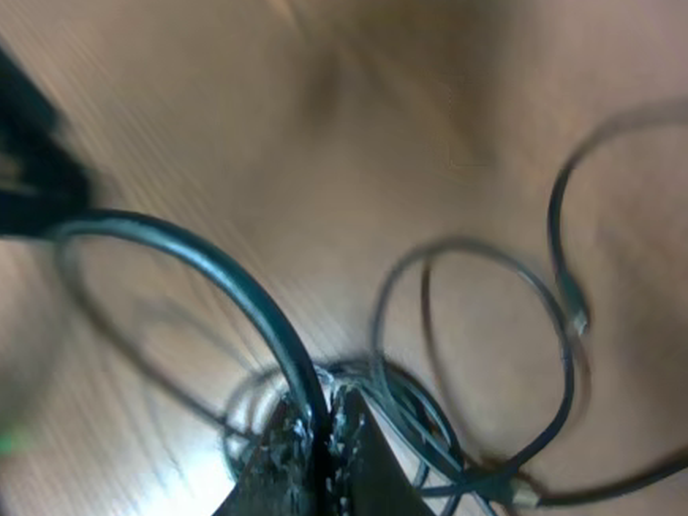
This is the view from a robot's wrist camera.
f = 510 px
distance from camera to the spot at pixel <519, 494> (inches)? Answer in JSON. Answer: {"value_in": 10.1}
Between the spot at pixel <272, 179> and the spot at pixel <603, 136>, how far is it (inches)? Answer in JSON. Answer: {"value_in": 7.7}
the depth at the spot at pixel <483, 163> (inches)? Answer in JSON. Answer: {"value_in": 12.0}
